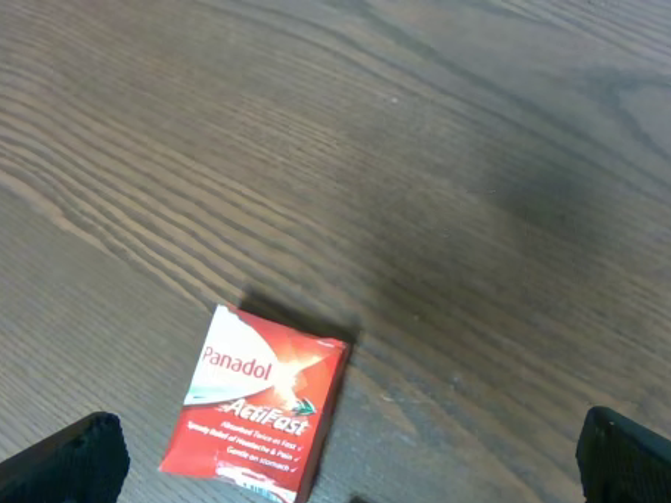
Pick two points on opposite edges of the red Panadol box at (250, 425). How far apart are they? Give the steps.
Real size ~ 7.7 cm
Edges: (233, 482), (281, 325)
Size in the image = sqrt((281 - 233)**2 + (482 - 325)**2) = 164 px
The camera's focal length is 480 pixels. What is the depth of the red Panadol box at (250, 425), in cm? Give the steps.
Depth = focal length * real size / size in the image = 480 * 7.7 / 164 = 22.5 cm
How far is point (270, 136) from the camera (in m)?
0.321
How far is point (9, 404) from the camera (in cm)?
27.6
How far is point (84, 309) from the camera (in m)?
0.291
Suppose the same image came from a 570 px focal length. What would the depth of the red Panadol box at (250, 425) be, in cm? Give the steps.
Depth = focal length * real size / size in the image = 570 * 7.7 / 164 = 26.8 cm
